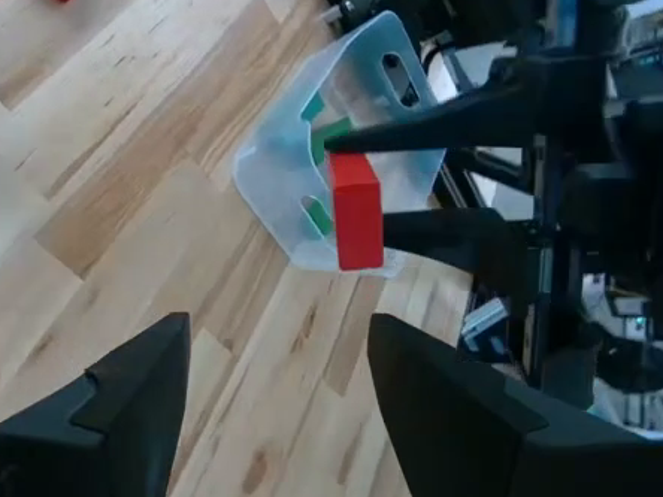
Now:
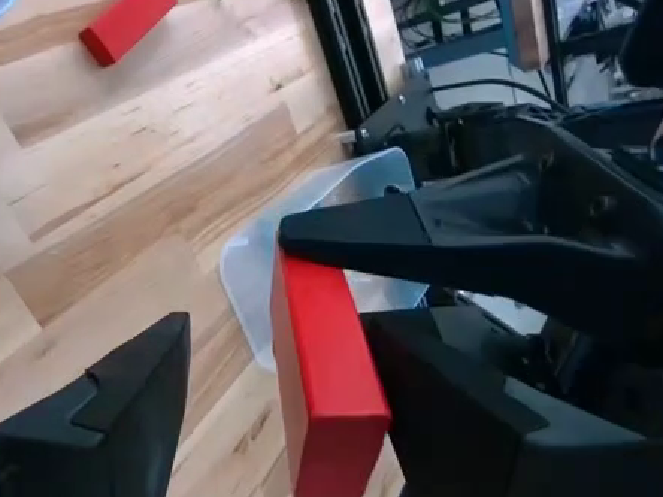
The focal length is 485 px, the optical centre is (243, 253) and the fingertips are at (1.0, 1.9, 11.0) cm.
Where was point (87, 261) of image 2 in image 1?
[107, 206]
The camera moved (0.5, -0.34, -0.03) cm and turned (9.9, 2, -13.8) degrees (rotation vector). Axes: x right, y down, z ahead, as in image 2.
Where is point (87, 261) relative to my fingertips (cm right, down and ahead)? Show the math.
Same point in image 1: (107, 206)
Lens distortion: small
Corrected for the turn = (107, 206) rotated by (-9.9, -2, 13.8) degrees = (95, 256)
Parallax in x = 95 − 87 = 8 px, too small to triangulate
Depth ≈ 29.1 cm
Right of the camera = (x − centre x) × depth ÷ focal length = (87 − 243) × 29.1 ÷ 485 = -9.4 cm
Down from the camera = (y − centre y) × depth ÷ focal length = (261 − 253) × 29.1 ÷ 485 = 0.5 cm
Offset = (right, down, depth) − fingertips = (-9.4, 0.5, 29.1) − (1.0, 1.9, 11.0) = (-10.4, -1.4, 18.1) cm
Is that point where the fingertips would close? no
